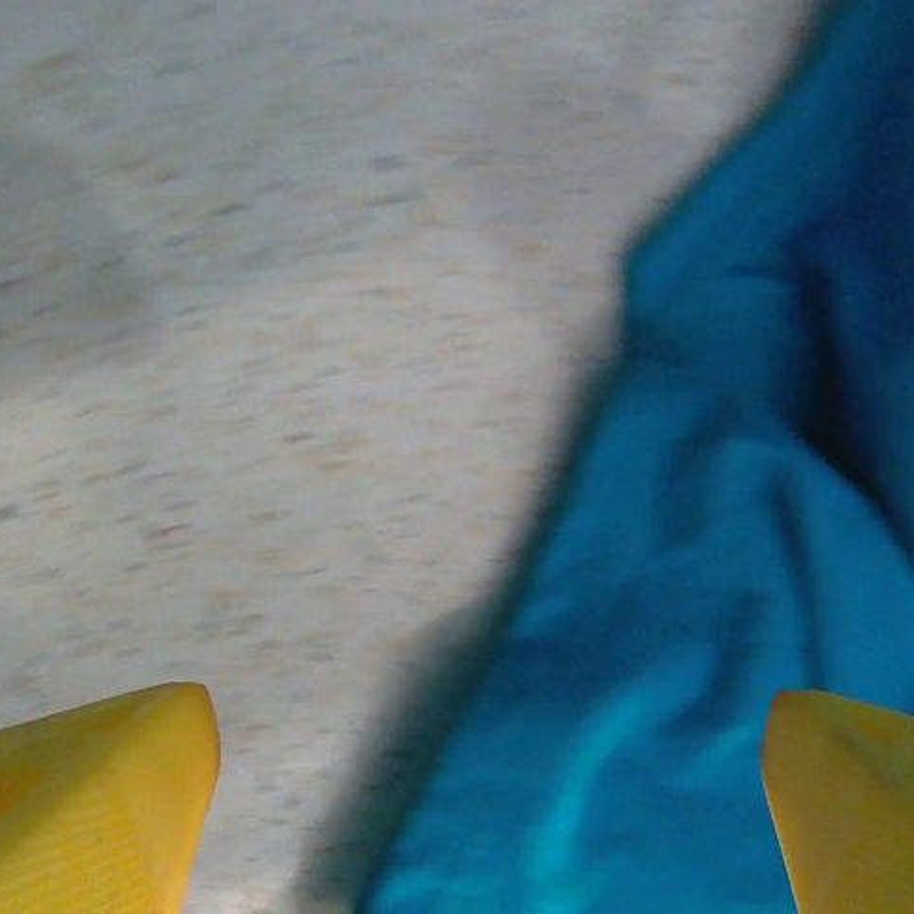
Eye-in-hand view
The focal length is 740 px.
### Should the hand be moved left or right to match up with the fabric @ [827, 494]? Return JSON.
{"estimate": "right"}

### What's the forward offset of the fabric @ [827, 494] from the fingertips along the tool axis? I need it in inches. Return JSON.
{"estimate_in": 3.1}

